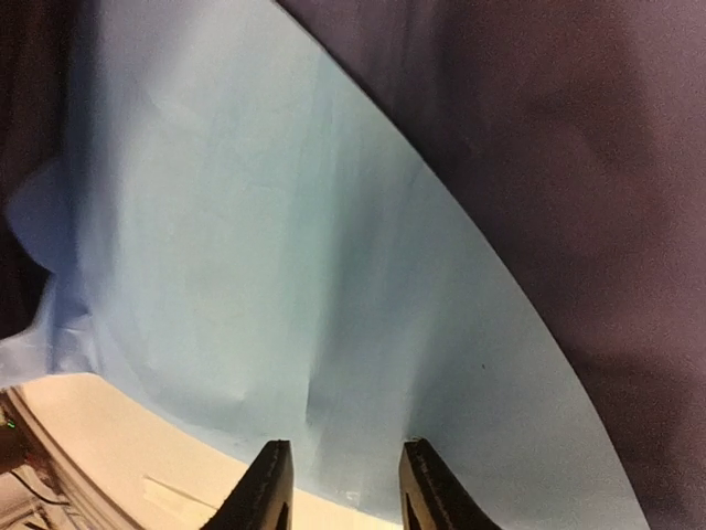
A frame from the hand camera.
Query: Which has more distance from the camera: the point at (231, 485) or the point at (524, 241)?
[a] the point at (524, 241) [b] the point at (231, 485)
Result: b
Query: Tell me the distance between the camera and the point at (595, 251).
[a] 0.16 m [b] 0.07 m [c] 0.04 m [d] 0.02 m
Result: b
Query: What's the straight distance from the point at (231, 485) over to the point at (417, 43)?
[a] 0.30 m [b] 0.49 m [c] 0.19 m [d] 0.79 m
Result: c
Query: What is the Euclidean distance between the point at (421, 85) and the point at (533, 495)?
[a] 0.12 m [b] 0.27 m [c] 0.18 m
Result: a
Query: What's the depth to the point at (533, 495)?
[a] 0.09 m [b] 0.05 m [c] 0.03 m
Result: a
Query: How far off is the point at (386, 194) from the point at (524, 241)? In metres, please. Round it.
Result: 0.04 m
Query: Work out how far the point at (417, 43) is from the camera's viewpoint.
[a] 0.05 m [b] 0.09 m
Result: b
